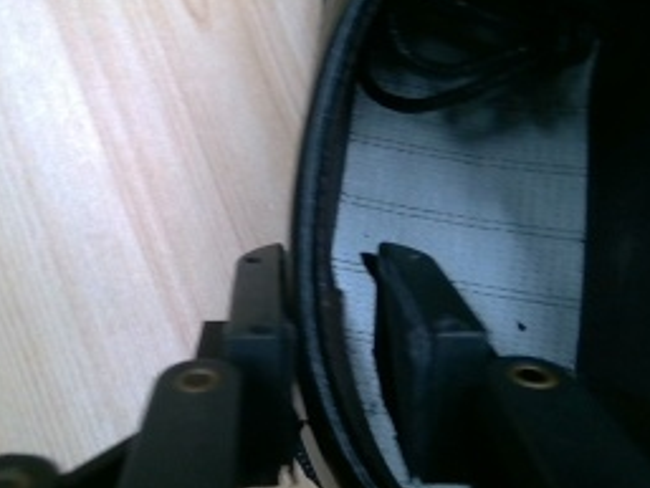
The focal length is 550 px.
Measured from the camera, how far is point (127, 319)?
0.161 metres

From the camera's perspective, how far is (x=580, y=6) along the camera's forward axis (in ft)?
0.547

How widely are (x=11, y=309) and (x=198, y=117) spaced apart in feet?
0.269

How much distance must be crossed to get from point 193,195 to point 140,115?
30 millimetres

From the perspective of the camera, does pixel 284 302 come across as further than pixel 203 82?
No

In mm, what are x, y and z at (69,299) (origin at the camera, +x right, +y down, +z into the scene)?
(-78, 17, 161)

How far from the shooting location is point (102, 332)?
0.161m

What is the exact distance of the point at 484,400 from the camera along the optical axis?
0.239 ft

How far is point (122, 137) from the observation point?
16.3 centimetres

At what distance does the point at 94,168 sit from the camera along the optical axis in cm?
16.3

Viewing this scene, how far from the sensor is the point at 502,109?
17.1 centimetres

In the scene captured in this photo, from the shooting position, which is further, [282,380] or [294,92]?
[294,92]

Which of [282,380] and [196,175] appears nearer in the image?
[282,380]

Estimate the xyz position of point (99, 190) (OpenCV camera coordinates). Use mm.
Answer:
(-69, -16, 163)

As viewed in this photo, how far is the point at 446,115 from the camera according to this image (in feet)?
0.551

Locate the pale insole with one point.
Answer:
[459,218]

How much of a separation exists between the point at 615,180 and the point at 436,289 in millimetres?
114

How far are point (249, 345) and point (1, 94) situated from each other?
140 mm
